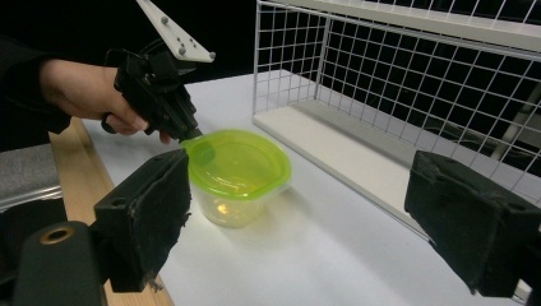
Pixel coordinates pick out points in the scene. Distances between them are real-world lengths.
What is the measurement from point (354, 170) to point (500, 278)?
30.3 centimetres

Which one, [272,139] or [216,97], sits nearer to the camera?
[272,139]

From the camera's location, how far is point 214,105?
1.724 feet

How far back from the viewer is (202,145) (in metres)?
0.296

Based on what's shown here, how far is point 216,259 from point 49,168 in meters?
1.436

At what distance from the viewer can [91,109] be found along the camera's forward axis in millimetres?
315

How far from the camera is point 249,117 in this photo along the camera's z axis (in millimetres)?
492

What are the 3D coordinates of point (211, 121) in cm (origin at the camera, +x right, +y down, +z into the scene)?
(-9.9, -5.2, 47.0)

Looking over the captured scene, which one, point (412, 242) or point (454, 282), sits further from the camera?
point (412, 242)

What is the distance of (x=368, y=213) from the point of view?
31.5 cm

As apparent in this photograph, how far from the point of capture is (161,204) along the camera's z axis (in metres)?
0.072

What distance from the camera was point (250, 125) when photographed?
46.9 centimetres

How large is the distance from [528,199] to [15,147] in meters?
1.612

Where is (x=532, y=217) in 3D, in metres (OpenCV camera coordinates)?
(0.055, 0.014, 0.058)

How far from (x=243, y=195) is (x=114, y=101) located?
182 millimetres

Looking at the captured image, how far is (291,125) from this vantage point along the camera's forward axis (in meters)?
0.452

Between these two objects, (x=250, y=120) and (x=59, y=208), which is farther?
(x=250, y=120)
